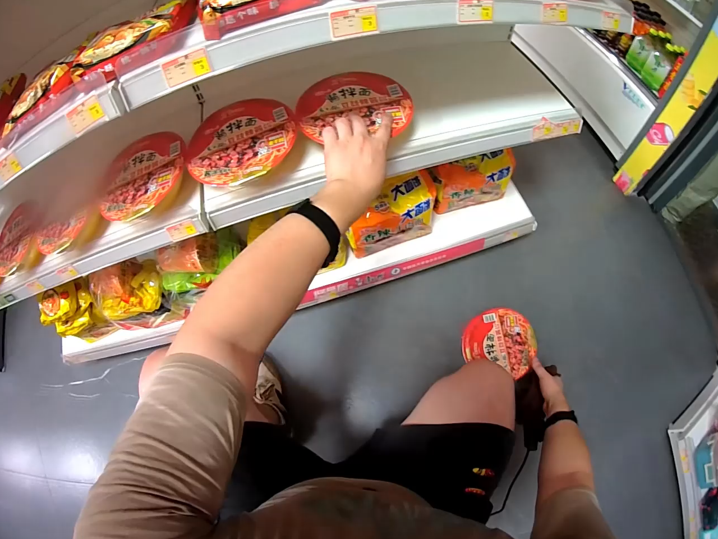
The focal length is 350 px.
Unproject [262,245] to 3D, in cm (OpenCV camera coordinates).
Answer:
(-9.8, -2.3, 34.3)

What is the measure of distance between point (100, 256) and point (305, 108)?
457mm

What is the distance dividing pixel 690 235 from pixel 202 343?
5.944 feet

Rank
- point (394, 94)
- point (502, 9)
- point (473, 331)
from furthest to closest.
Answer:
point (473, 331)
point (394, 94)
point (502, 9)

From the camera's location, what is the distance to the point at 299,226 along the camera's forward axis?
0.363 m

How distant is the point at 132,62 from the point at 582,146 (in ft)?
4.979

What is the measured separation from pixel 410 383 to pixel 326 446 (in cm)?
26.9

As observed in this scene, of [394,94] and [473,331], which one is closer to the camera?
[394,94]

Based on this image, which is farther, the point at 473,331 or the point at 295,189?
the point at 473,331

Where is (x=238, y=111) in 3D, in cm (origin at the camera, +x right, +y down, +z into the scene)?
(-20.9, -26.7, 52.1)

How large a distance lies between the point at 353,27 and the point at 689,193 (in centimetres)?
145.8

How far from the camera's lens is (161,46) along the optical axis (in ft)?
0.835

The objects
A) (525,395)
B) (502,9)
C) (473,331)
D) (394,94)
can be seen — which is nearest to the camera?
(502,9)

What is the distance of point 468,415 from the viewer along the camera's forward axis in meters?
0.539

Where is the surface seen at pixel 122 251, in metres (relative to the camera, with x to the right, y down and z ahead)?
(-0.420, -0.022, 0.507)

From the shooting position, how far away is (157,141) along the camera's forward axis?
0.500 metres

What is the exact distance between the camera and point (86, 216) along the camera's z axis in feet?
1.512

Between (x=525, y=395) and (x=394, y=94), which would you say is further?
(x=525, y=395)

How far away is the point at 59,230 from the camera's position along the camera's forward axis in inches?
17.38

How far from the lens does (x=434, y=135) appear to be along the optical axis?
55.6cm

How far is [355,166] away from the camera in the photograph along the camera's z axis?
16.84 inches

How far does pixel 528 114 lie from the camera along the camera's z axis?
55.5 centimetres

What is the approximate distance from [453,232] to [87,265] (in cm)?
86.2
